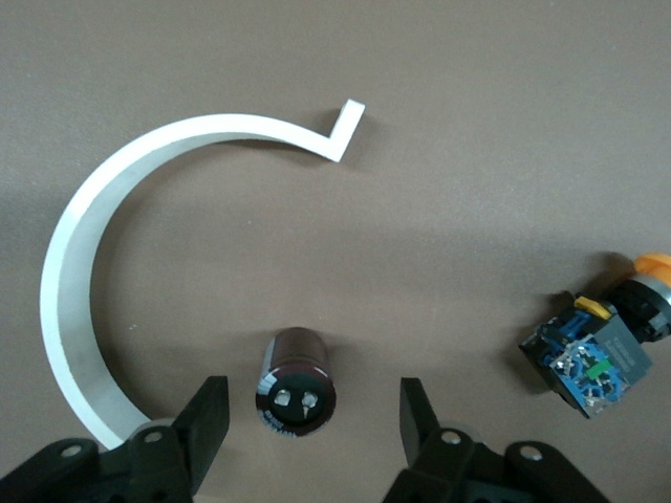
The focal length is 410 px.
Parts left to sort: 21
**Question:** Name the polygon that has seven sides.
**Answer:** A heptagon

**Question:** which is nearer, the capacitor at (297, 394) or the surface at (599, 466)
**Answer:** The capacitor at (297, 394) is closer to the camera.

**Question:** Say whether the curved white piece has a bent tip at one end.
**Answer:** Yes, it does.

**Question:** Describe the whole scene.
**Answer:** A few parts lie on a plain greyish-brown surface, seen from above with two black gripper jaws at the bottom edge. On the left is a white curved strip like a hook, near the middle is a dark cylinder with two metal terminals, and on the right is a switch-like part with black, blue and orange pieces.

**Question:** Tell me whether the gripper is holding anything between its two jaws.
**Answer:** No, it isn't.

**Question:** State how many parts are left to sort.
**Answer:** 21 parts

